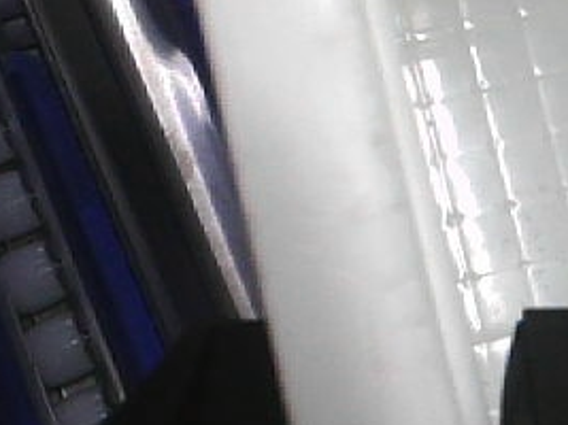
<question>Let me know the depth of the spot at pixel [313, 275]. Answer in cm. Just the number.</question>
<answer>8.1</answer>
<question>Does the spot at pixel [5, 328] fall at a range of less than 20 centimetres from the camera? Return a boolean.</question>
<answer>False</answer>
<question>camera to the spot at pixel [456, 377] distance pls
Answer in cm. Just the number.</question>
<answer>8.3</answer>
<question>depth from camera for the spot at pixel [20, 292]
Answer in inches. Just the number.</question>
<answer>19.0</answer>
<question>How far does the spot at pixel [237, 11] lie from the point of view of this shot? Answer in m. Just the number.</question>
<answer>0.081</answer>
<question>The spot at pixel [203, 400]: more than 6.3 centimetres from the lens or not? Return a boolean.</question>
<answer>True</answer>
